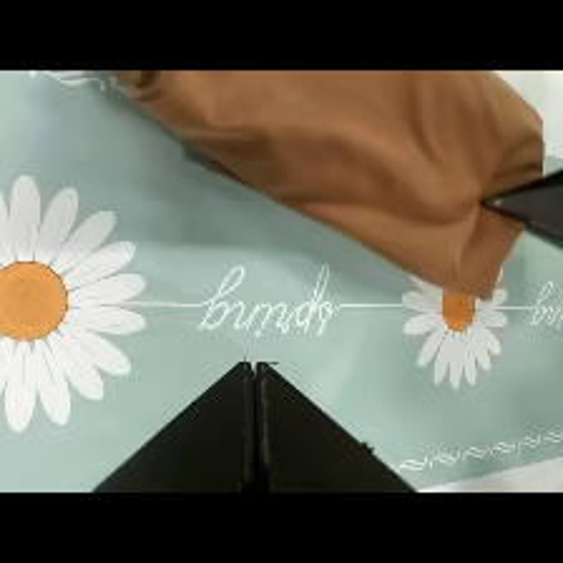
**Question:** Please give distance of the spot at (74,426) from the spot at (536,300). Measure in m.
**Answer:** They're about 0.403 metres apart.

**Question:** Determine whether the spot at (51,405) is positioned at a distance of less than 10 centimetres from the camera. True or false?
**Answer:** False

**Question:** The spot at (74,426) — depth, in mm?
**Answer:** 305 millimetres, roughly.

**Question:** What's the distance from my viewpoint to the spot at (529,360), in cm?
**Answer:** I'd say 51.8 centimetres.

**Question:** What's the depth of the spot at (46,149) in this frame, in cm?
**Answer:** 30.0 centimetres from the camera.

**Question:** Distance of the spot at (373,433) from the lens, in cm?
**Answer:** The camera is 41.7 centimetres from the spot at (373,433).

